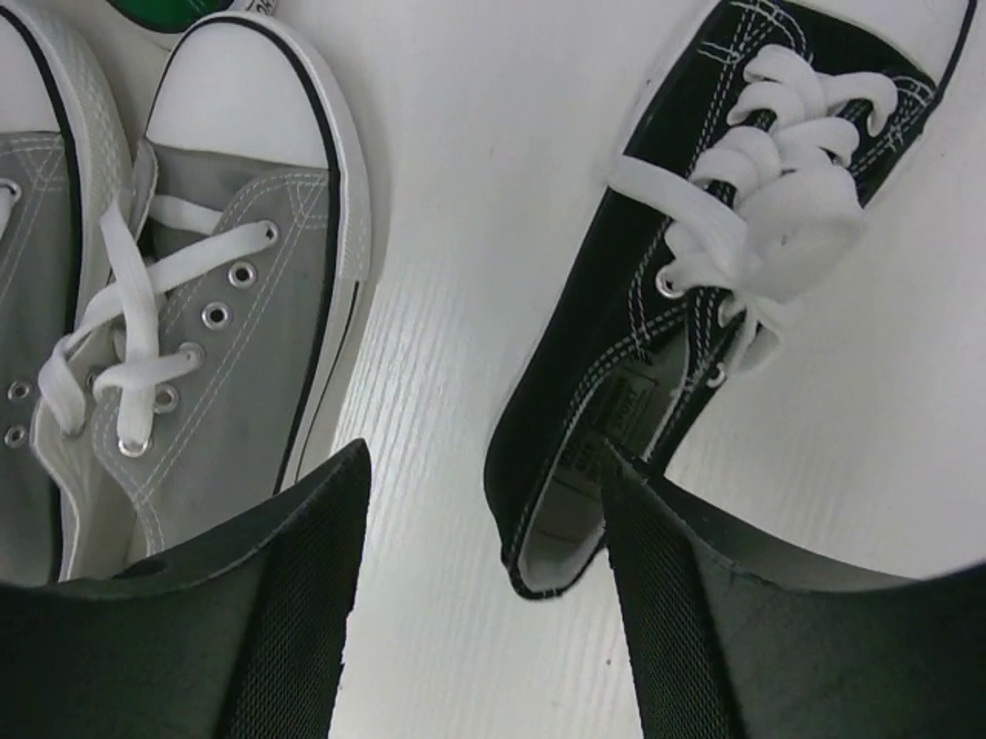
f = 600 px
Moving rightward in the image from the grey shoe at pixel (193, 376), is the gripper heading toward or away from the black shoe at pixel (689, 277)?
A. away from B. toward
B.

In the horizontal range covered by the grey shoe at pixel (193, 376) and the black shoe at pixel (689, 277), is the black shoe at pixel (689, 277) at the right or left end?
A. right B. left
A.

